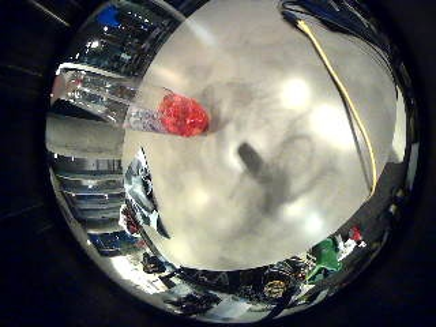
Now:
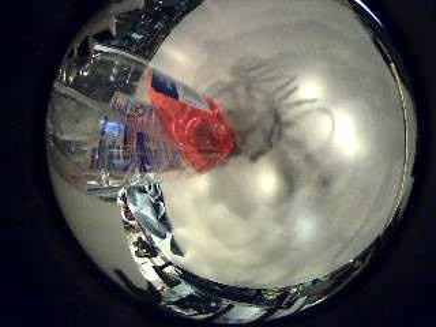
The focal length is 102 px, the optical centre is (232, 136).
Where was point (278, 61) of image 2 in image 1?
[197, 74]
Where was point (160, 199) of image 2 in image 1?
[148, 178]
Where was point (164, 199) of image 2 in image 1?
[151, 177]
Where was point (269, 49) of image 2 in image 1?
[195, 68]
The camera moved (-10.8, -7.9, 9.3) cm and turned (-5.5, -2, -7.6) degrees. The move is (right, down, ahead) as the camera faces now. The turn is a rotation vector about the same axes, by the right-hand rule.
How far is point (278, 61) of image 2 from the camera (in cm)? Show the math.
Match in image 1: (197, 74)
Lens distortion: too large to triangulate
Estimated depth ≈ 9.8 cm
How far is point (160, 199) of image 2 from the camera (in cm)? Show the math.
Match in image 1: (148, 178)
Lens distortion: too large to triangulate
Estimated depth ≈ 18.9 cm
